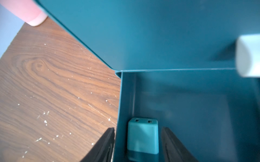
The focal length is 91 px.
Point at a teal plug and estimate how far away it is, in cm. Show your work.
Location: (142, 138)
Opposite edges: (127, 140), (158, 140)
Apparent size = 158 - 127 = 31 px
Actual size ~ 4.0 cm
Depth = focal length * actual size / apparent size = 91 * 4.0 / 31 = 11.7 cm
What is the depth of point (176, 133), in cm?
13.4
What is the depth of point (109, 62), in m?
0.08
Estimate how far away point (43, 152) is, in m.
0.17
